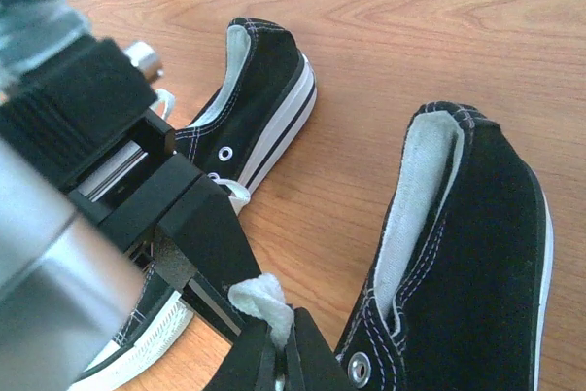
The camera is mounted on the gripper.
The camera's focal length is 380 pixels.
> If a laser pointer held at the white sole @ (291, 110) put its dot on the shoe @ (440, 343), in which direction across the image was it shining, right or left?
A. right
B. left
A
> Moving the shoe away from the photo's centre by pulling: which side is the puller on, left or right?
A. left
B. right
B
